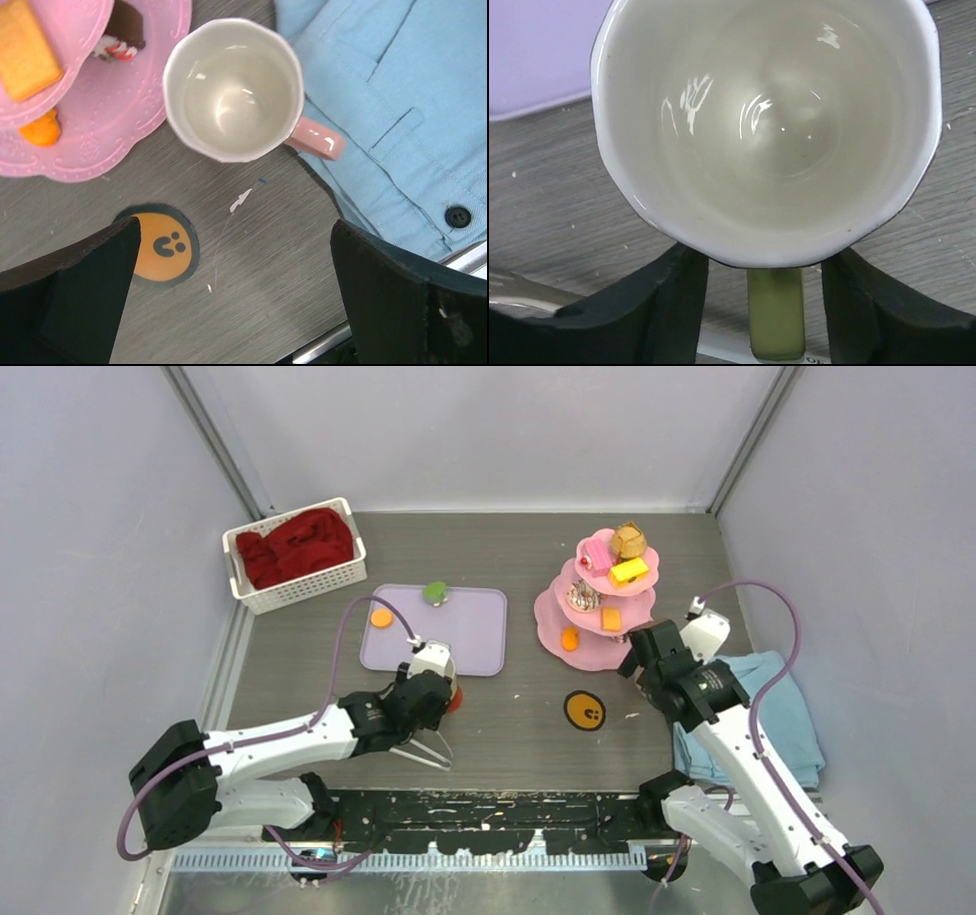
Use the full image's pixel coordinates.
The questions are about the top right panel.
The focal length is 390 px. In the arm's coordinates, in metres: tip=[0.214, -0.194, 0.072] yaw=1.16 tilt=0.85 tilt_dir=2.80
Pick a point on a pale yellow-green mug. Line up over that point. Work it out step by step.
Pale yellow-green mug: at (764, 112)
Going straight down, the gripper lands at: (761, 243)
Gap right in the picture ≈ 0.002 m
Gap up in the picture ≈ 0.048 m
Picture right, in the arm's axes = (cos(yaw), sin(yaw)) = (cos(1.16), sin(1.16)) = (0.399, 0.917)
Picture up, in the arm's axes = (-sin(yaw), cos(yaw)) = (-0.917, 0.399)
Move = gap right × picture right + gap up × picture up = 0.002 × (0.399, 0.917) + 0.048 × (-0.917, 0.399) = (-0.043, 0.021) m
Target = tip + move = (0.214, -0.194) + (-0.043, 0.021) = (0.171, -0.173) m
Distance to move = √((-0.043)² + 0.021²) = 0.048 m
Lined up to begin with (within 0.02 m)? 0.048 ≥ 0.02, so no
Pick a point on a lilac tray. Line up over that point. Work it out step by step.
Lilac tray: at (492, 49)
Going straight down, the gripper lands at: (761, 243)
Gap right in the picture ≈ -0.155 m
Gap up in the picture ≈ 0.098 m
Picture right, in the arm's axes = (cos(yaw), sin(yaw)) = (cos(1.16), sin(1.16)) = (0.399, 0.917)
Picture up, in the arm's axes = (-sin(yaw), cos(yaw)) = (-0.917, 0.399)
Move = gap right × picture right + gap up × picture up = -0.155 × (0.399, 0.917) + 0.098 × (-0.917, 0.399) = (-0.152, -0.103) m
Target = tip + move = (0.214, -0.194) + (-0.152, -0.103) = (0.062, -0.297) m
Distance to move = √((-0.152)² + (-0.103)²) = 0.184 m
Lined up to begin with (within 0.02 m)? 0.184 ≥ 0.02, so no
